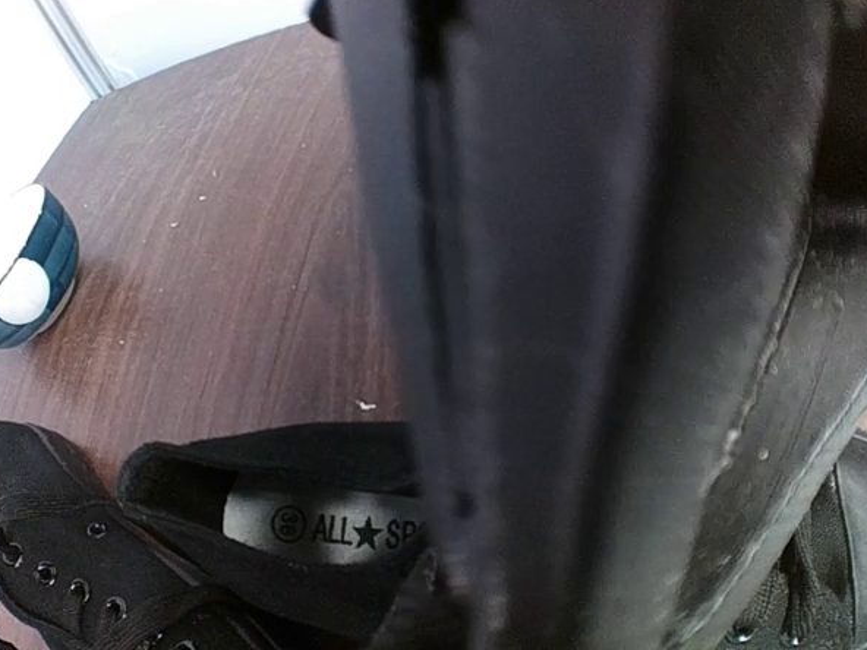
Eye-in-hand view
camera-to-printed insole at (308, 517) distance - 14.8 cm
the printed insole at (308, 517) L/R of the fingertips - Left
